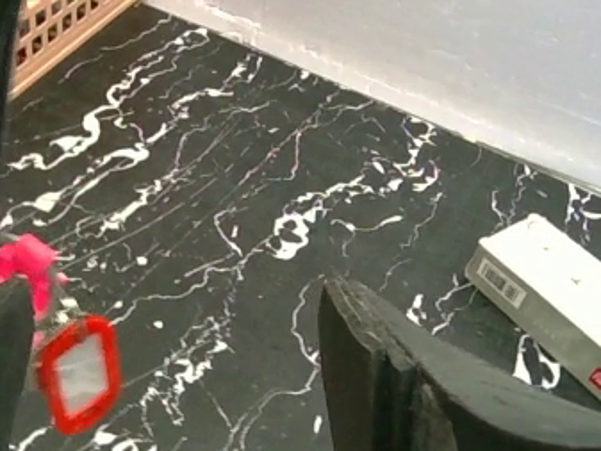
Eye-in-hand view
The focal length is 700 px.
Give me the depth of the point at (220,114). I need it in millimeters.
around 537 mm
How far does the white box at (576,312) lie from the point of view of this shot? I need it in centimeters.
around 40.8 cm
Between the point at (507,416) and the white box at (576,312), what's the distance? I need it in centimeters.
around 35.6 cm
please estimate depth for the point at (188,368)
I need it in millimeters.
around 374 mm
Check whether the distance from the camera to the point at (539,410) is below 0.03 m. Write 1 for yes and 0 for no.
0
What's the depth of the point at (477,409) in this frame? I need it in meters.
around 0.079 m
